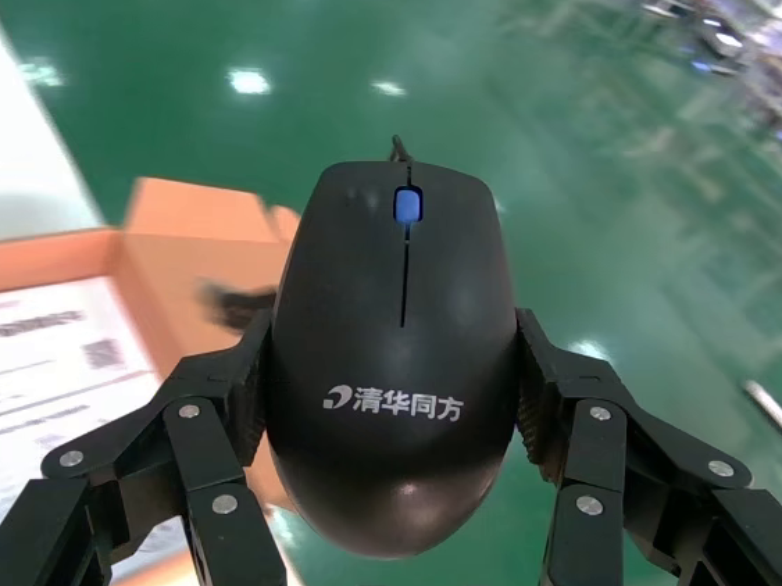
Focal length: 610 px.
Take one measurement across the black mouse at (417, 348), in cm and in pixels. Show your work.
Real size ≈ 5.6 cm
Edge pixels: (271, 340), (518, 354)
Apparent size = √((518 - 271)² + (354 - 340)²) = 247 px
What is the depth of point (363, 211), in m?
0.136
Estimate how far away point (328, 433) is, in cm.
12.5
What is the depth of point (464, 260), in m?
0.135
